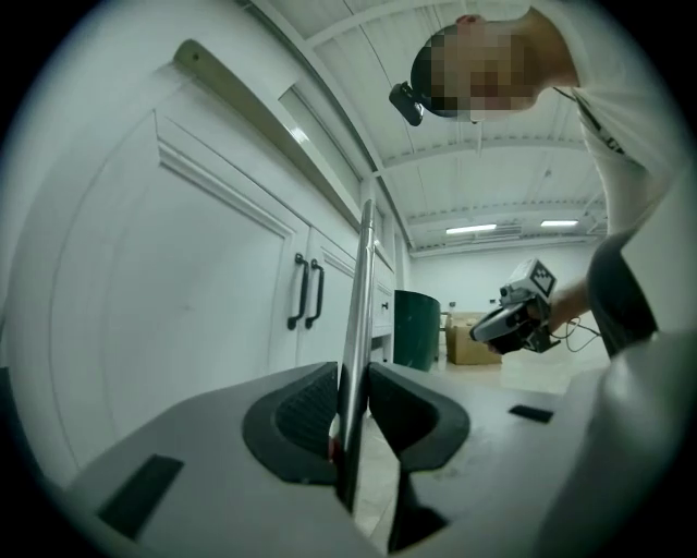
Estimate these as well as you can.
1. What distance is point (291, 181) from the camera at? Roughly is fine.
About 25 cm.
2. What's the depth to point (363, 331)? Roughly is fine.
Approximately 11 cm.
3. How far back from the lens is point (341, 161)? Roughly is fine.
It's about 182 cm away.
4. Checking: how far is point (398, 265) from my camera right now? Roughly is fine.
Estimated at 373 cm.
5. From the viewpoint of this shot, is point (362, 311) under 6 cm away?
no
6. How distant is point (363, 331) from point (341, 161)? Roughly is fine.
229 cm or so.
